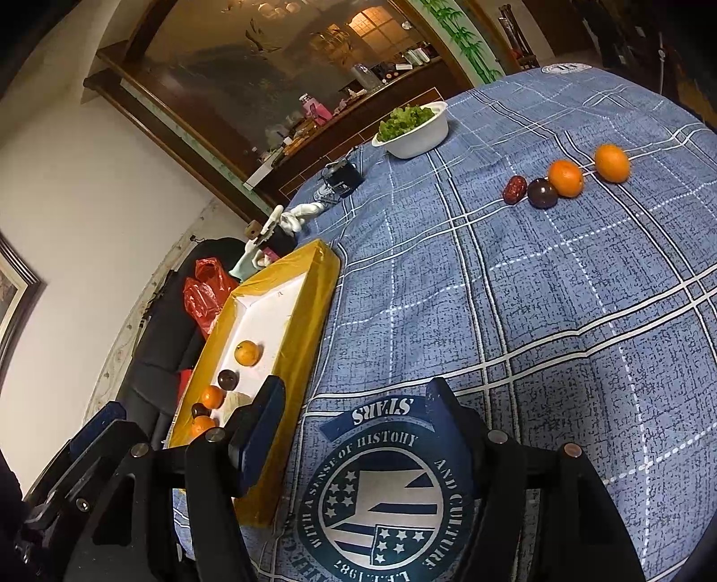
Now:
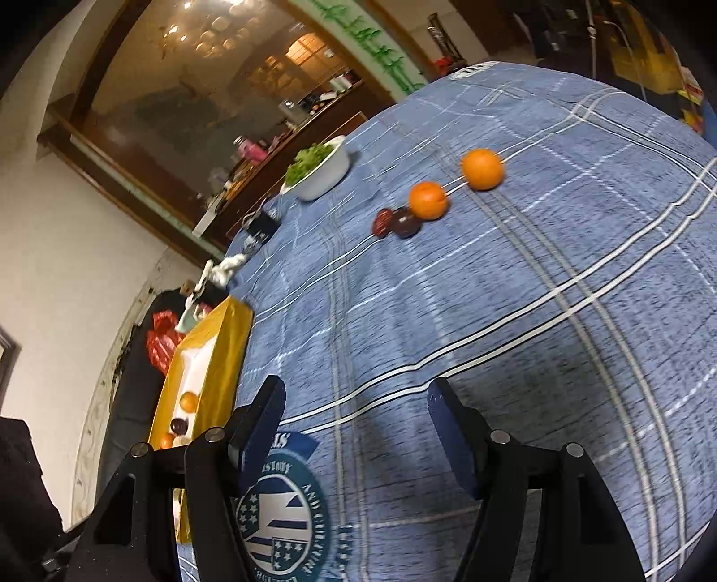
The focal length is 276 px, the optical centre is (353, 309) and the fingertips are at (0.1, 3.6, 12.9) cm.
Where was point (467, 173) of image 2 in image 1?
[599, 162]
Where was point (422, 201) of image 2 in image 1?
[563, 177]
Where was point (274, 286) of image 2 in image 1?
[373, 235]
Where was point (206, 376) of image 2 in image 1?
[290, 324]
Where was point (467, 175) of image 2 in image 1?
[598, 165]
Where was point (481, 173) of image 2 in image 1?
[613, 166]
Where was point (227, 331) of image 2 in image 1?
[315, 276]
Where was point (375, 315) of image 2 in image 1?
[526, 277]
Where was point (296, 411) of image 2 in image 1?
[423, 372]
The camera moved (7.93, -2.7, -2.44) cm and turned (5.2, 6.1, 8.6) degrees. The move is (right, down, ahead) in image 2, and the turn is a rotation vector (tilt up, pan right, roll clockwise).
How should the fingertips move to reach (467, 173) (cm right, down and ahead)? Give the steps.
In image 1: (599, 162)
Lens distortion: too large to triangulate
Depth ≈ 18.7 cm
Right of the camera ≈ 9.0 cm
Down from the camera ≈ -10.9 cm
Offset = (right, down, depth) - fingertips = (9.0, -10.9, 18.7) - (0.1, 3.6, 12.9) = (8.9, -14.5, 5.8) cm
Would the fingertips close on that exact spot? no
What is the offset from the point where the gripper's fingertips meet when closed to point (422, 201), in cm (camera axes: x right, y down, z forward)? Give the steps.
In image 1: (563, 177)
Lens distortion: too large to triangulate
Depth ≈ 20.2 cm
Right of the camera ≈ 5.4 cm
Down from the camera ≈ -8.5 cm
Offset = (right, down, depth) - fingertips = (5.4, -8.5, 20.2) - (0.1, 3.6, 12.9) = (5.3, -12.1, 7.3) cm
Would the fingertips close on that exact spot? no
